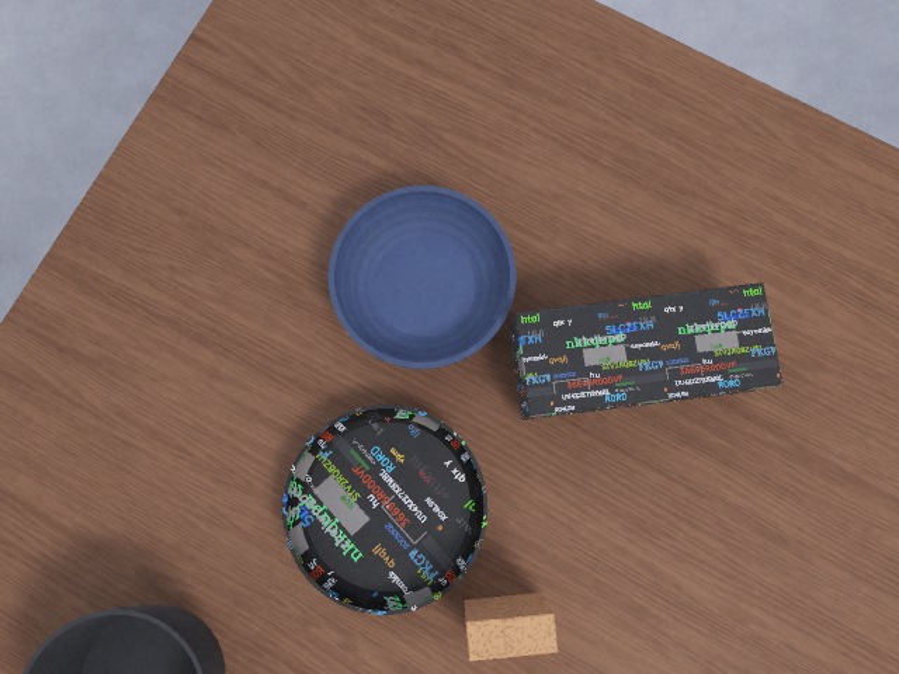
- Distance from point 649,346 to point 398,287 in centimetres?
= 19
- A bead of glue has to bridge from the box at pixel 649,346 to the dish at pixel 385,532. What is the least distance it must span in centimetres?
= 4
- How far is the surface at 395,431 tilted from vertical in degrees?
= 90
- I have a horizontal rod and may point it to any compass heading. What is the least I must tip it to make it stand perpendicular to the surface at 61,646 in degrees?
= 7
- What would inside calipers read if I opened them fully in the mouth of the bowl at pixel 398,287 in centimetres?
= 12
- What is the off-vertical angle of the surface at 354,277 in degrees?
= 50
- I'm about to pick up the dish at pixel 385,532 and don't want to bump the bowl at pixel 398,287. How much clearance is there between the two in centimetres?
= 3
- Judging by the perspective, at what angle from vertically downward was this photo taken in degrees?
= 9
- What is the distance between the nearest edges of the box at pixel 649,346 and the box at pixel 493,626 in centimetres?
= 12
